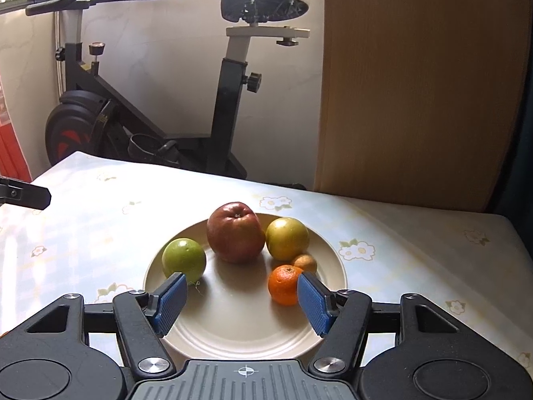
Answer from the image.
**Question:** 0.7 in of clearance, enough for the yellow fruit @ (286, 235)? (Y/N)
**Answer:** N

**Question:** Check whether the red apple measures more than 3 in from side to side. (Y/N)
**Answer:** N

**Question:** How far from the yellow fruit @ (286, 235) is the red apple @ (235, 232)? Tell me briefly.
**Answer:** Just about 2.0 in.

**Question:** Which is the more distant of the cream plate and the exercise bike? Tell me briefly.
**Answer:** The exercise bike, it's more distant.

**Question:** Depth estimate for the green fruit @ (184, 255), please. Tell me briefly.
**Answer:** Somewhere near 10.9 in.

